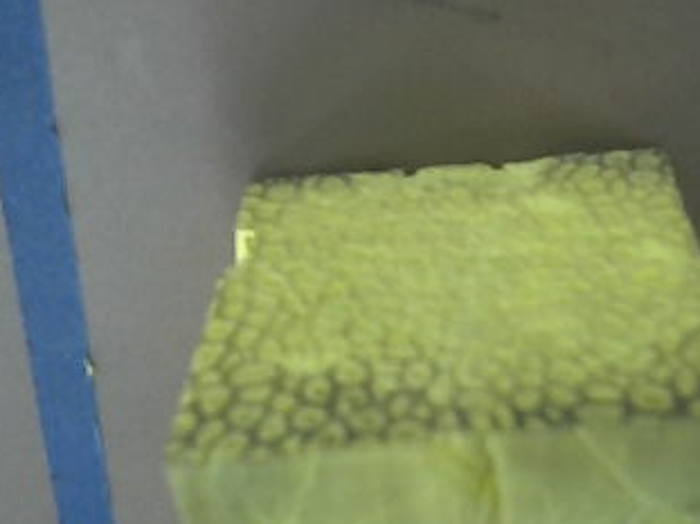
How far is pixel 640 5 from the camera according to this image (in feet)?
0.447

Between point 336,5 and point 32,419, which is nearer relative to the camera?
point 336,5

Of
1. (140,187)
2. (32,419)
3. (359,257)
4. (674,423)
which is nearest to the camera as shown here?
(674,423)

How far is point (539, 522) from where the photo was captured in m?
0.105

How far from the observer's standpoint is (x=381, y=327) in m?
0.117

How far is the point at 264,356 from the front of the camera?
115mm

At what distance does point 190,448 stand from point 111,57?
0.064 metres

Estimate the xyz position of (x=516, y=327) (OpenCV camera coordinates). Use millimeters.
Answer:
(18, 7, 114)

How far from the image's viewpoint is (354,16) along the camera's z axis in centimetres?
13.9

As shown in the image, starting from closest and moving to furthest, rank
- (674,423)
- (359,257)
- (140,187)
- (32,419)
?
(674,423) → (359,257) → (140,187) → (32,419)

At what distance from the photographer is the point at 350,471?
0.335 feet

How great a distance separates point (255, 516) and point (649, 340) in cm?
4.4

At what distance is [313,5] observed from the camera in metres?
0.139

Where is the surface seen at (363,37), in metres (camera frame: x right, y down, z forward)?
(0.002, -0.031, 0.141)

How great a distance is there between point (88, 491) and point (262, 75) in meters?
0.088

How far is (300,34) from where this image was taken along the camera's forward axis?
0.463ft

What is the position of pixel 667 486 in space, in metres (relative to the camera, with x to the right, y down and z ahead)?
(0.031, 0.022, 0.101)

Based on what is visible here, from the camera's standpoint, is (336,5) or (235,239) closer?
(336,5)

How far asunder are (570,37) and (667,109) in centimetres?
1.8

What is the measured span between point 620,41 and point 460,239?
3.6cm

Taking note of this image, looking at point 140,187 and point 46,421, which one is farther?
point 46,421

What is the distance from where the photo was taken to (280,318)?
121mm

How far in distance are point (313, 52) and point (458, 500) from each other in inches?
2.64
